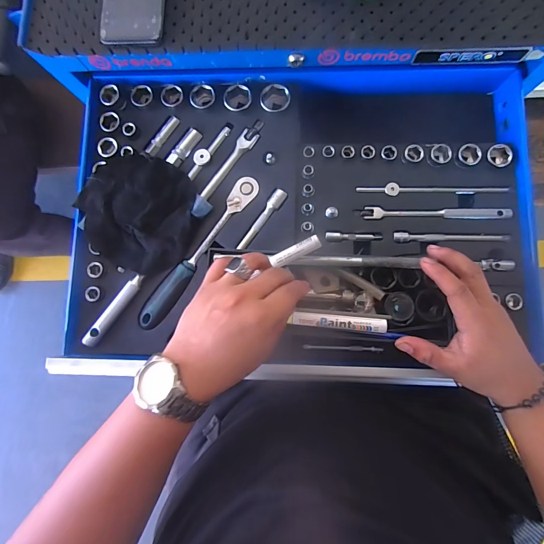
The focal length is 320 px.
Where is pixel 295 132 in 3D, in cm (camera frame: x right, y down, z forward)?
(3.3, -19.4, 43.2)

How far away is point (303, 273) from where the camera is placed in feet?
1.250

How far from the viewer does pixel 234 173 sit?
436 mm

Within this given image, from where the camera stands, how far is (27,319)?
1445 mm

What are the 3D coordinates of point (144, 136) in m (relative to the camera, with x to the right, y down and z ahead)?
(-0.179, -0.192, 0.442)

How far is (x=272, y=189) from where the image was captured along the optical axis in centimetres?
43.1

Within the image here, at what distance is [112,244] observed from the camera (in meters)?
0.434

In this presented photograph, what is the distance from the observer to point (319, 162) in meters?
0.425

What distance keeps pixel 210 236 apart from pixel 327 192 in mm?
169

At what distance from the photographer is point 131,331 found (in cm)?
43.8

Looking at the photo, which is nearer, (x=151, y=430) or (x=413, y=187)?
(x=151, y=430)

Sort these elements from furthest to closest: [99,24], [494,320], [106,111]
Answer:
[106,111], [99,24], [494,320]

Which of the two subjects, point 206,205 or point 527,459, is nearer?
point 527,459

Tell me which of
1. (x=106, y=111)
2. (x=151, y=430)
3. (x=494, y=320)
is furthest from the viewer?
(x=106, y=111)

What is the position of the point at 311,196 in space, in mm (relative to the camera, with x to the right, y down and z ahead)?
(54, -103, 429)

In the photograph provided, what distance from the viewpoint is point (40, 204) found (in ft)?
3.085

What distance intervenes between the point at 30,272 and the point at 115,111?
1285 millimetres

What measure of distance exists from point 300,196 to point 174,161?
0.601 feet

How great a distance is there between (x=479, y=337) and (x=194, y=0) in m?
0.487

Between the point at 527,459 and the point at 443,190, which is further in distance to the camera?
the point at 443,190

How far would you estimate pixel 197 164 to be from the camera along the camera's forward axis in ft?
1.424

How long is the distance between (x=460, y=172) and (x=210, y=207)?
1.098 feet

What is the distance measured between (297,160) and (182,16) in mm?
219
